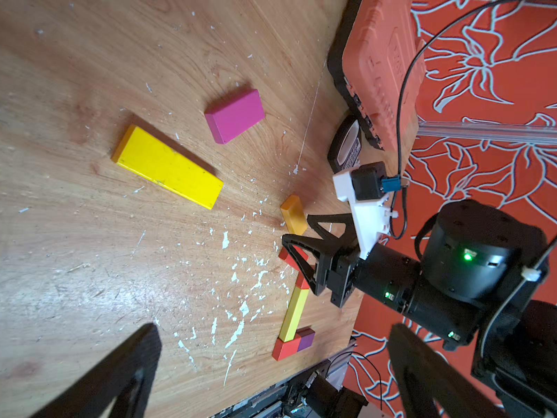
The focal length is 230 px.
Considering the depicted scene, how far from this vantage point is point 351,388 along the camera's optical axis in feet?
2.620

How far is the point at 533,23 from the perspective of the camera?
421 mm

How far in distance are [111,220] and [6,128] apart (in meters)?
0.077

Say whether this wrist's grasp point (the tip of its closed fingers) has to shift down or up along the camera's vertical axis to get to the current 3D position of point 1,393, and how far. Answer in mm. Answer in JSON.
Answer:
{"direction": "down", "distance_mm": 68}

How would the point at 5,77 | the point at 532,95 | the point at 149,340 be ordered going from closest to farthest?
the point at 149,340 → the point at 5,77 → the point at 532,95

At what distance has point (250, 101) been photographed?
0.233 meters

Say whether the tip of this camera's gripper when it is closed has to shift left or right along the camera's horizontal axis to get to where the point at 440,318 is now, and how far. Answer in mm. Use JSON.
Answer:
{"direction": "right", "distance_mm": 150}

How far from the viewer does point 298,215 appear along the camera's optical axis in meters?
0.345

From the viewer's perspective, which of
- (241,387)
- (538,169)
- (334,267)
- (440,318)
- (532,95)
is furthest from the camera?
(538,169)

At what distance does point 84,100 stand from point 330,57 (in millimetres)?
298

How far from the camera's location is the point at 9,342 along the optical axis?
0.152 meters

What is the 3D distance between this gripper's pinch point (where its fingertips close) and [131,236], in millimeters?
157

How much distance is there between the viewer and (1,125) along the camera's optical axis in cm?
12.6

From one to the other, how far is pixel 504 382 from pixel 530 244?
0.114m

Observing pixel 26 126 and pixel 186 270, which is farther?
pixel 186 270

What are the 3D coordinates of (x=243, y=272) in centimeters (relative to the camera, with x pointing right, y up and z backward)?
(-4.6, -7.8, -30.8)

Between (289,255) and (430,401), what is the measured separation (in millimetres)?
276

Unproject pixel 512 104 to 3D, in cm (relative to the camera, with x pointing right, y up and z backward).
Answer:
(60.3, 25.3, -61.0)

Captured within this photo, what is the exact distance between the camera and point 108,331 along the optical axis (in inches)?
7.79

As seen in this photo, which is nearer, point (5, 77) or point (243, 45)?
point (5, 77)

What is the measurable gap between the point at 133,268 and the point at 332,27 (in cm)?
36.9

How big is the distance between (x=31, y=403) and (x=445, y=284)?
0.338 metres

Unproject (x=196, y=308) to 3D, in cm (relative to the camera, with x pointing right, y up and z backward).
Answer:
(-9.3, -10.4, -26.3)

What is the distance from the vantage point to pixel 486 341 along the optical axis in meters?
0.209

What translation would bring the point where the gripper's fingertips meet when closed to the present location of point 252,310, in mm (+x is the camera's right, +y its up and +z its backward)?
(-36, -88, -243)

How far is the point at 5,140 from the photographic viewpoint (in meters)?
0.128

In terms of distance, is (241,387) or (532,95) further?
(532,95)
